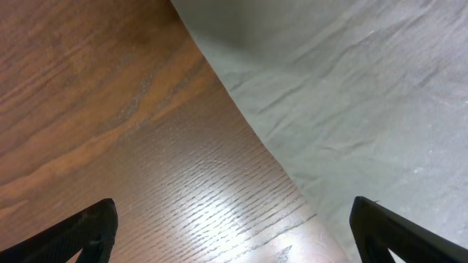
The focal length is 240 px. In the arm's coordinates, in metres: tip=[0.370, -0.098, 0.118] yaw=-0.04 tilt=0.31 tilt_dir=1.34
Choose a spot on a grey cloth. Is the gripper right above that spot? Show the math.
Grey cloth: at (341, 70)
Going straight down, the gripper lands at: (224, 151)
Offset right in the image ≈ 0.095 m
Offset up in the image ≈ 0.071 m
Image right, in the arm's axes = (cos(yaw), sin(yaw)) = (cos(-0.04), sin(-0.04)) = (0.999, -0.040)
Image up, in the arm's axes = (-sin(yaw), cos(yaw)) = (0.040, 0.999)
Move = offset right × image right + offset up × image up = 0.095 × (0.999, -0.040) + 0.071 × (0.040, 0.999) = (0.098, 0.067) m
Goal = tip + move = (0.370, -0.098) + (0.098, 0.067) = (0.468, -0.031) m
Distance to move = √(0.098² + 0.067²) = 0.119 m
Lined up (within 0.02 m)? 0.119 ≥ 0.02, so no
